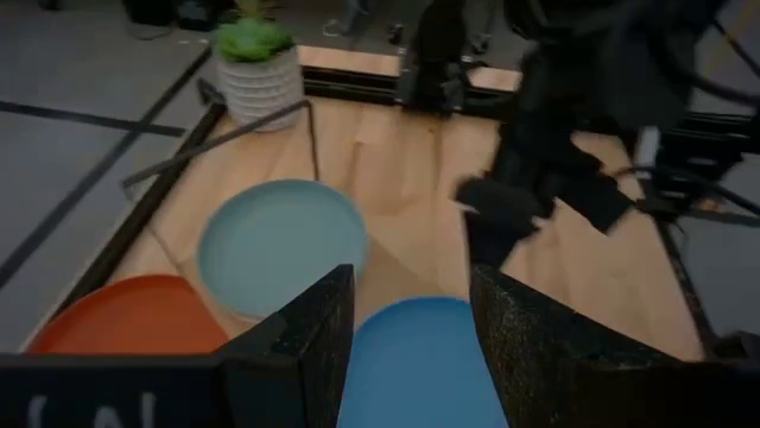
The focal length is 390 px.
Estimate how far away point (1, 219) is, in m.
1.52
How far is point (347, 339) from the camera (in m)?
0.10
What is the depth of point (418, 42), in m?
0.62
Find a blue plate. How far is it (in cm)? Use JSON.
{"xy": [415, 364], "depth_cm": 35.1}
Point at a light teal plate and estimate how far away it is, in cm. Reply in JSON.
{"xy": [279, 243], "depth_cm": 43.8}
